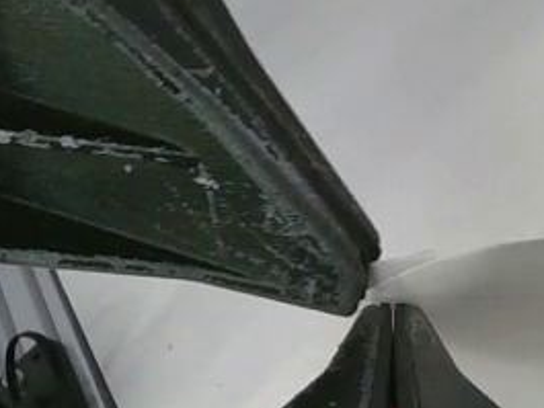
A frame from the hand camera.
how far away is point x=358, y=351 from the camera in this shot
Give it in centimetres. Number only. 11.6
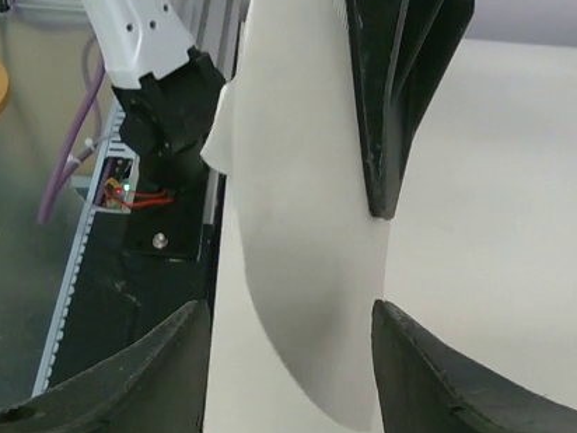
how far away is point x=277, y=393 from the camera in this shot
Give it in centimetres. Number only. 45.8
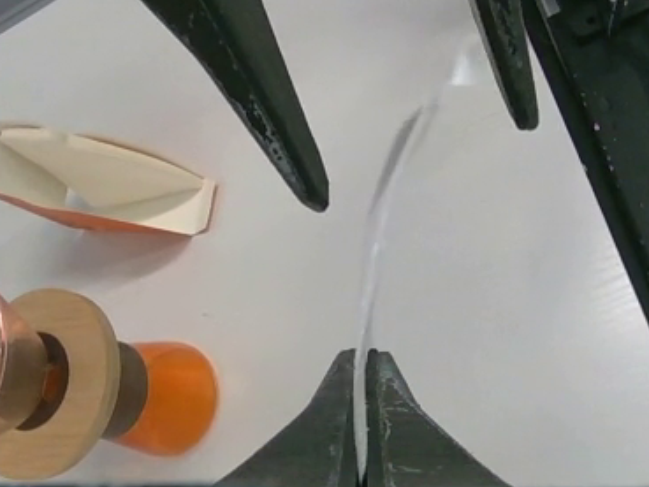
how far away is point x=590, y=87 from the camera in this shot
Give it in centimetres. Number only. 47.8
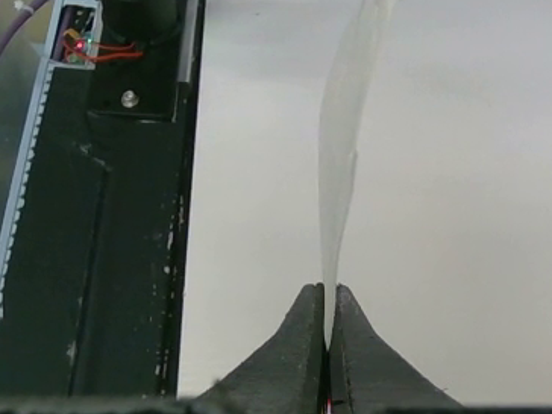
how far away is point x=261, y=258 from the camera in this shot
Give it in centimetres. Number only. 47.2
